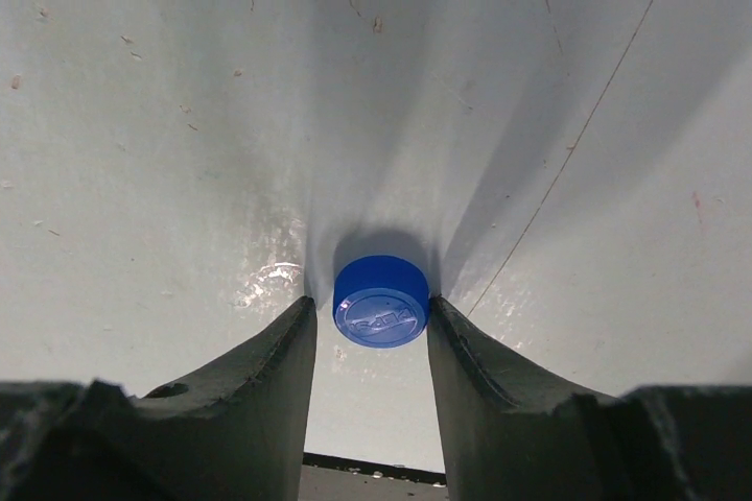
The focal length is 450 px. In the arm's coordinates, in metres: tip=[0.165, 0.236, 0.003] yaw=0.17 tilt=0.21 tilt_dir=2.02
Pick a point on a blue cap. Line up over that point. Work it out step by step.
Blue cap: at (382, 289)
Spot straight below the gripper: (370, 304)
Offset right in the image ≈ 0.005 m
Offset up in the image ≈ 0.016 m
Image right, in the arm's axes = (cos(yaw), sin(yaw)) = (cos(0.17), sin(0.17)) = (0.986, 0.169)
Image up, in the arm's axes = (-sin(yaw), cos(yaw)) = (-0.169, 0.986)
Move = offset right · image right + offset up · image up = 0.005 · (0.986, 0.169) + 0.016 · (-0.169, 0.986) = (0.002, 0.017) m
New position = tip + move = (0.165, 0.236) + (0.002, 0.017) = (0.167, 0.253) m
Length of the move = √(0.002² + 0.017²) = 0.017 m
Lined up before the move (within 0.02 m)? 0.017 < 0.02, so yes
